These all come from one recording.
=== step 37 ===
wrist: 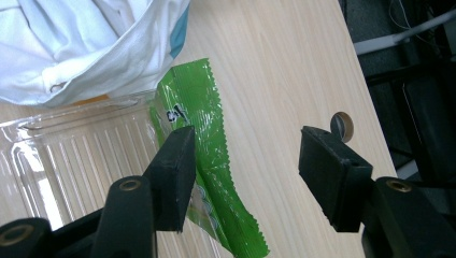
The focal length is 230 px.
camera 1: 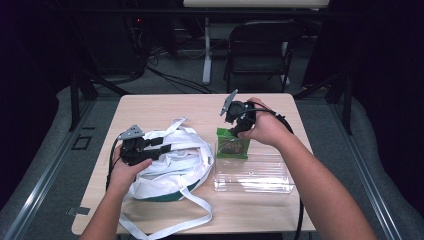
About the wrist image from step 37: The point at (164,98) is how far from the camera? 133 millimeters or so.
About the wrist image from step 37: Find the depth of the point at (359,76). Approximately 387 millimeters.
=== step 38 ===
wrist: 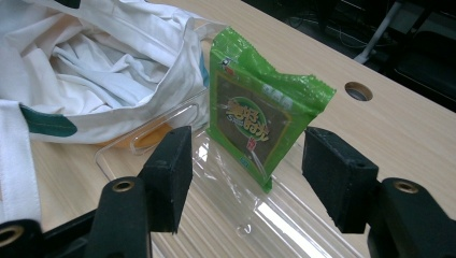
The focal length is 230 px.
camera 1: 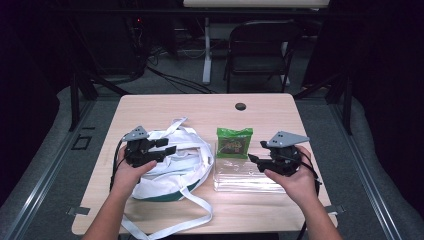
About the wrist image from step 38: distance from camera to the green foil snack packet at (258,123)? It's about 220 millimeters away.
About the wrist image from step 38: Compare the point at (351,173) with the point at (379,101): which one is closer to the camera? The point at (351,173).
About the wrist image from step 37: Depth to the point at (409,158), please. I'd say 1389 millimeters.
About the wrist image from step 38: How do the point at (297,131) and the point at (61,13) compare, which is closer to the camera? It looks like the point at (297,131) is nearer.
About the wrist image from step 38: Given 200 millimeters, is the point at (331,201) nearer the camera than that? yes
